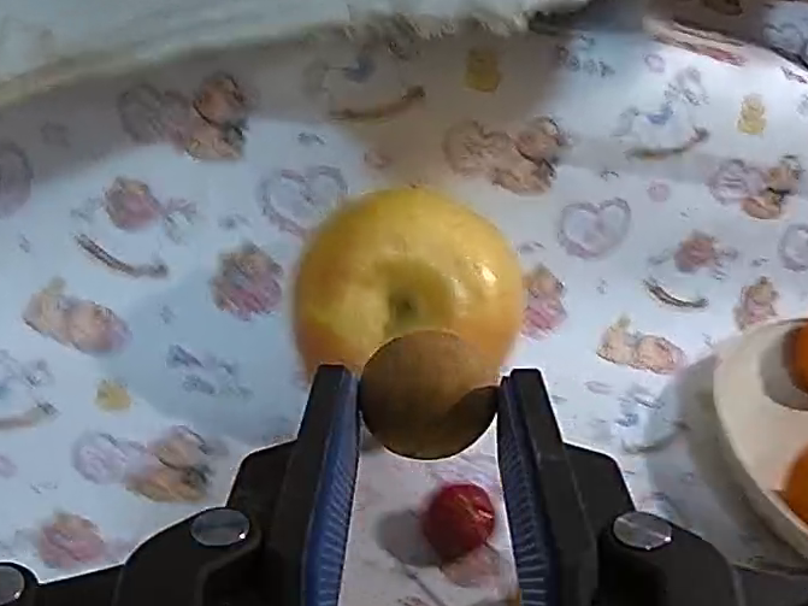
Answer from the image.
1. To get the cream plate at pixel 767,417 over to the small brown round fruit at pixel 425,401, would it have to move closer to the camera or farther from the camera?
Closer.
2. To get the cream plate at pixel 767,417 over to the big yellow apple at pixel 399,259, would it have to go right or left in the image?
Left.
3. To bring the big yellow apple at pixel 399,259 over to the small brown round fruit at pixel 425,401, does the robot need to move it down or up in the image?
Down.
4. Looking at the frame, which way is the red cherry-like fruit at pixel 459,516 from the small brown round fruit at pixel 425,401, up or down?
Down.
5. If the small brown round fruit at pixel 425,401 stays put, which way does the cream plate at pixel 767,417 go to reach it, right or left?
Left.
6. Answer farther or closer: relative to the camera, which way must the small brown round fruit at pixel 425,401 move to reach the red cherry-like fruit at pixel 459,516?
Farther.
